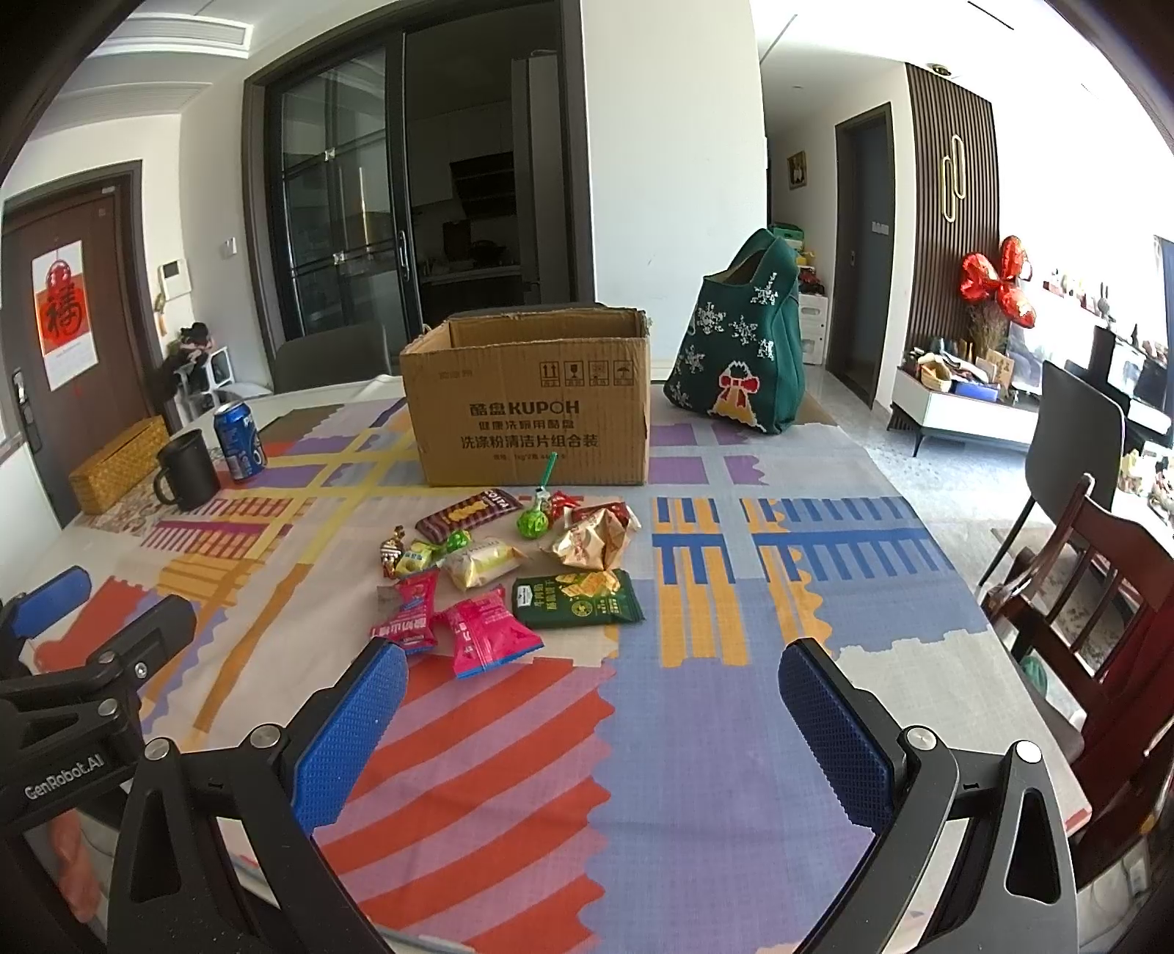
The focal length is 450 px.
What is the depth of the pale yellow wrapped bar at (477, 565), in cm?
34.7
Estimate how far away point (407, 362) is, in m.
0.378
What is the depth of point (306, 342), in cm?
94.9
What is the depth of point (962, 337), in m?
1.871
